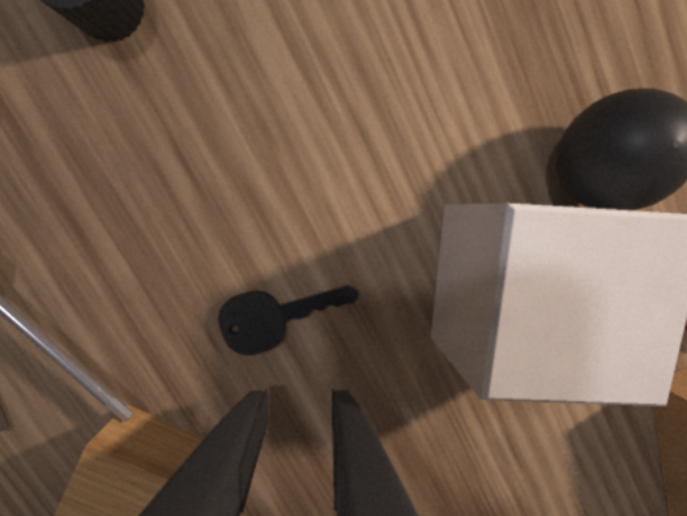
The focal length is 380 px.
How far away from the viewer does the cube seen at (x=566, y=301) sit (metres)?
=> 0.101 m
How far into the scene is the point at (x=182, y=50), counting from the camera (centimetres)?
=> 13.9 cm
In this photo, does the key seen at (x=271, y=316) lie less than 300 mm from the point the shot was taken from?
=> yes
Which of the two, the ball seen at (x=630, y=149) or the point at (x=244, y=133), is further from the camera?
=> the point at (x=244, y=133)
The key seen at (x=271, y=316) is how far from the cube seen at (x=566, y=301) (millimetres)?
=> 102 mm
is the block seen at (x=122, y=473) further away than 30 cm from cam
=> no
